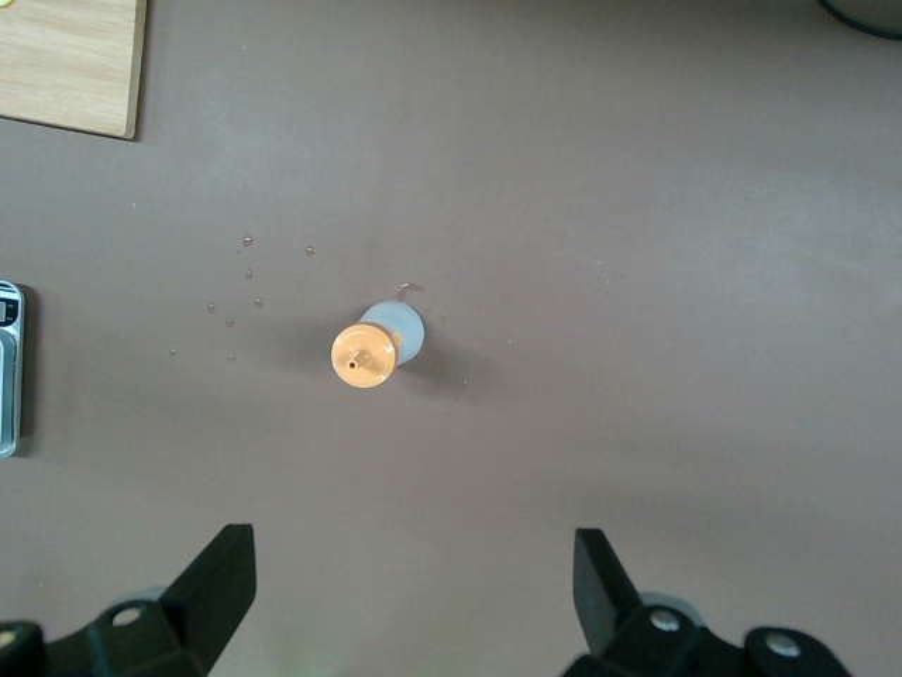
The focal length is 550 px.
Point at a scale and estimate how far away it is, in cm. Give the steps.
Location: (10, 295)
Edges: (12, 285), (12, 453)
Size in pixels = 453 − 285 = 168 px
Real size ≈ 19.2 cm
Distance from the camera = focal length × real size ÷ size in pixels = 550 × 19.2 ÷ 168 = 62.9 cm
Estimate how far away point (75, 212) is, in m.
0.600
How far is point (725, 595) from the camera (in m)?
0.637
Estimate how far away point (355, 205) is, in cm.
58.8
